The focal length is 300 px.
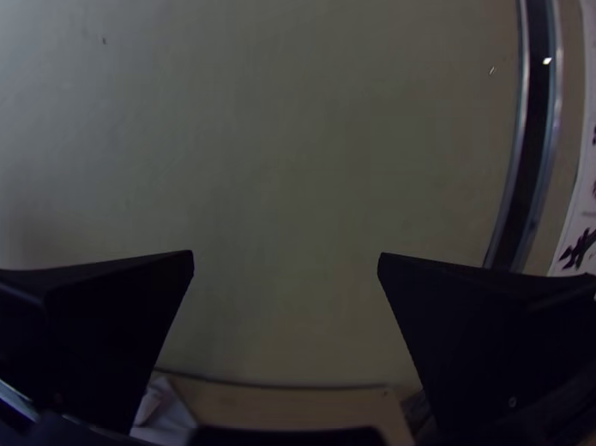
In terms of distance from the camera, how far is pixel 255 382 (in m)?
0.498

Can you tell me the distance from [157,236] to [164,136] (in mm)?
146

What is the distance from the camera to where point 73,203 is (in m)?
0.372

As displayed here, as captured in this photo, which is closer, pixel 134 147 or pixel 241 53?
pixel 241 53

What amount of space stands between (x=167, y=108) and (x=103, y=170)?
0.139 m

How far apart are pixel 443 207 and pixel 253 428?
1.519 feet

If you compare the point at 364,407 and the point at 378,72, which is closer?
the point at 378,72

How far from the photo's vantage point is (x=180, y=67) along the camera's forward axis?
1.058 feet

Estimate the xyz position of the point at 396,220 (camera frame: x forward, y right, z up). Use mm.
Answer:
(411, 142, 1)

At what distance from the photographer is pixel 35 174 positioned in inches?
13.76

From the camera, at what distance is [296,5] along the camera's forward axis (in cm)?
30.3

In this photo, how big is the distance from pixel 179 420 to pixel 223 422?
71 millimetres

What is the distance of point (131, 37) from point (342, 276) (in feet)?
1.526

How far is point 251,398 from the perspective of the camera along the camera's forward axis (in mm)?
456

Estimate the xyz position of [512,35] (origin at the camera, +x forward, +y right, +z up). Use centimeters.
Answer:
(31.9, 36.9, 29.6)

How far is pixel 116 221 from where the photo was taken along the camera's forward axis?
0.386 meters

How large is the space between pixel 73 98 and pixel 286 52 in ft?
1.078

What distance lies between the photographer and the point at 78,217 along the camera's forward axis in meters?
0.380

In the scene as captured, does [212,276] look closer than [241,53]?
No

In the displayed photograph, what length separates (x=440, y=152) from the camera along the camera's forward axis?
15.05 inches

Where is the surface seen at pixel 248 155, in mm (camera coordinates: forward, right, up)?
(368, -64, 87)
